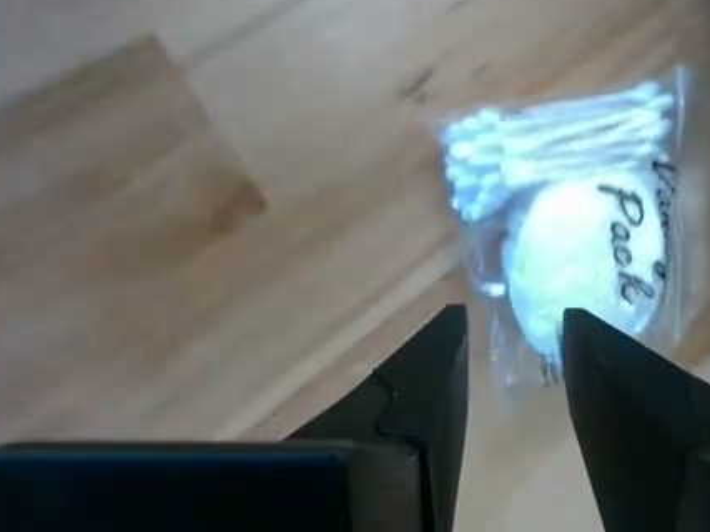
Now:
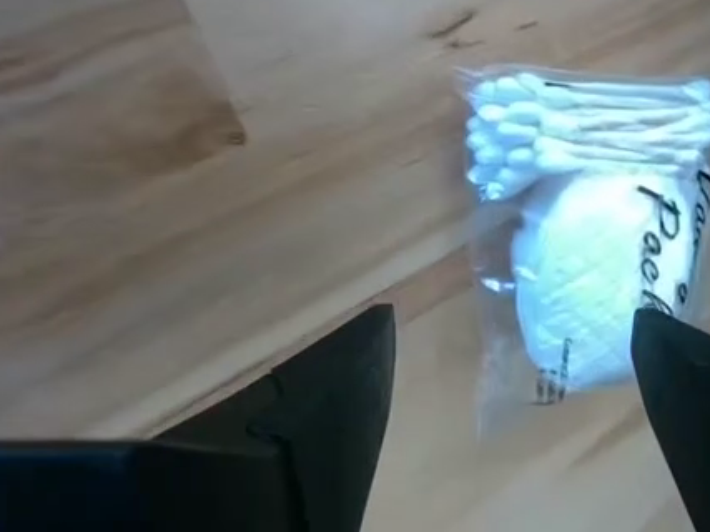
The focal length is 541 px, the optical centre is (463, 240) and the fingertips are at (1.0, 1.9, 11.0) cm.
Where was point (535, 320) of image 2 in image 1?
[529, 313]
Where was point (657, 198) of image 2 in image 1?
[617, 192]
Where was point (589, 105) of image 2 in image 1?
[545, 125]
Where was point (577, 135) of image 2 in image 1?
[539, 152]
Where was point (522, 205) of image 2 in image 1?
[505, 218]
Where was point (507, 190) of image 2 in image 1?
[485, 209]
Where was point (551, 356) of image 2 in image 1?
[547, 342]
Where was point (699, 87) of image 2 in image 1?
[644, 88]
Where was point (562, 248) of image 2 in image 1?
[541, 249]
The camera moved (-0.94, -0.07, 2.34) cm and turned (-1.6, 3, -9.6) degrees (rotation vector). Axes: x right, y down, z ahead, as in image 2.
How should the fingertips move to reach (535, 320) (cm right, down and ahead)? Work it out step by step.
In image 1: (529, 313)
Lens distortion: small
Without the rotation = (529, 313) rotated by (1.6, -3, 9.6) degrees = (489, 305)
Parallax in x = 489 - 535 = -46 px
Pixels from centre = 489 - 463 = 26 px
Depth = (focal length × move right - pixels from centre × move ahead) / parallax = (541 × (-0.94) - 26 × 2.34) / (-46) = (-508.54 - 60.84) / (-46) = -569.38 / (-46) = 12.4 cm
Right of the camera = (x - centre x) × depth / focal length = (535 - 463) × 12.4 / 541 = 1.7 cm
Down from the camera = (y - centre y) × depth / focal length = (320 - 240) × 12.4 / 541 = 1.8 cm
From the fingertips = (right, down, depth) - fingertips = (1.7, 1.8, 12.4) - (1.0, 1.9, 11.0) = (0.7, -0.1, 1.4) cm
Would closing now pinch that exact spot? maybe
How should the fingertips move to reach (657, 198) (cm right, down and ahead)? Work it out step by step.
In image 1: (617, 192)
Lens distortion: small
Without the rotation = (617, 192) rotated by (1.6, -3, 9.6) degrees = (594, 201)
Parallax in x = 594 - 657 = -63 px
Pixels from centre = 594 - 463 = 131 px
Depth = (focal length × move right - pixels from centre × move ahead) / parallax = (541 × (-0.94) - 131 × 2.34) / (-63) = (-508.54 - 306.54) / (-63) = -815.08 / (-63) = 12.9 cm
Right of the camera = (x - centre x) × depth / focal length = (657 - 463) × 12.9 / 541 = 4.6 cm
Down from the camera = (y - centre y) × depth / focal length = (198 - 240) × 12.9 / 541 = -1.0 cm
From the fingertips = (right, down, depth) - fingertips = (4.6, -1.0, 12.9) - (1.0, 1.9, 11.0) = (3.6, -2.9, 1.9) cm
Would closing now pinch that exact spot? no
